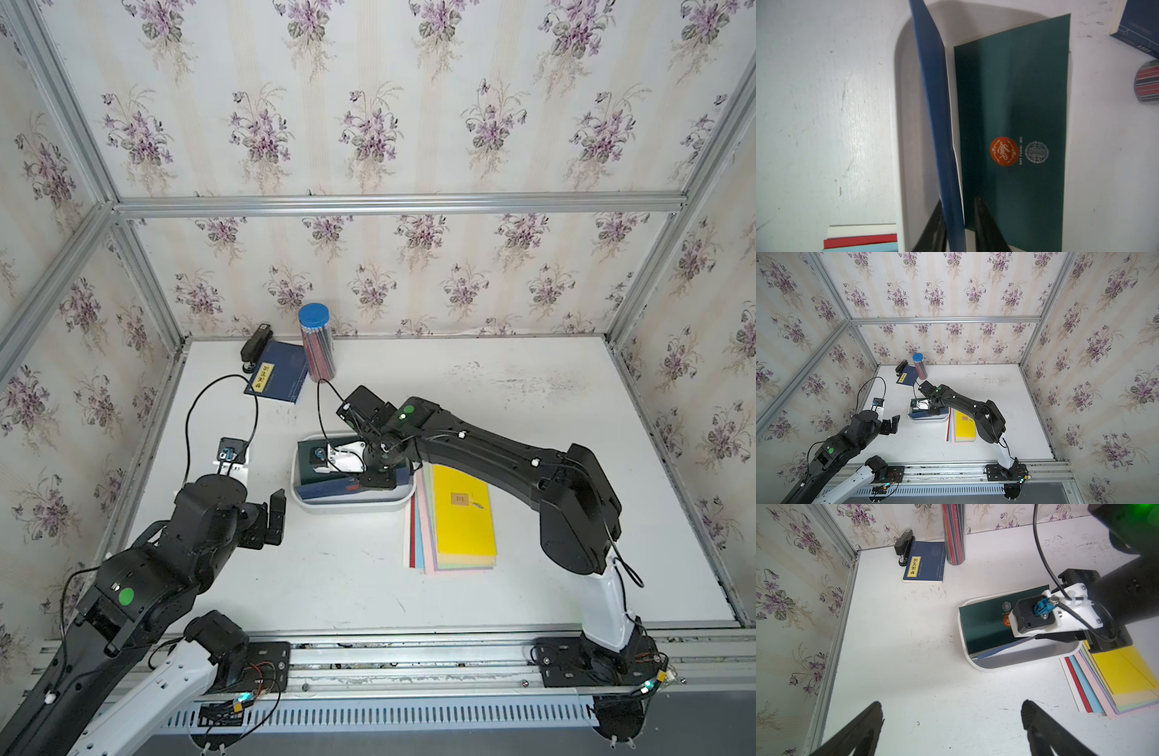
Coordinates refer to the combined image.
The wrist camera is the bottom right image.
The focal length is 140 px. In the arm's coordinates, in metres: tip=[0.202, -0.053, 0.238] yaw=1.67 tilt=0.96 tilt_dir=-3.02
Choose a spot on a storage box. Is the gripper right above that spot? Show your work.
Storage box: at (1017, 664)
Where the gripper would land: (959, 708)
Error right in the image ≈ 0.126 m
Error up in the image ≈ 0.077 m
Image right, in the arm's axes = (cos(yaw), sin(yaw)) = (cos(1.67), sin(1.67)) = (-0.099, 0.995)
Image up, in the arm's axes = (-sin(yaw), cos(yaw)) = (-0.995, -0.099)
Move = error right × image right + error up × image up = 0.126 × (-0.099, 0.995) + 0.077 × (-0.995, -0.099) = (-0.089, 0.118) m
New position = tip + move = (0.202, -0.053) + (-0.089, 0.118) = (0.113, 0.065) m
Distance to move = √((-0.089)² + 0.118²) = 0.148 m
Lined up (within 0.02 m)? 0.148 ≥ 0.02, so no
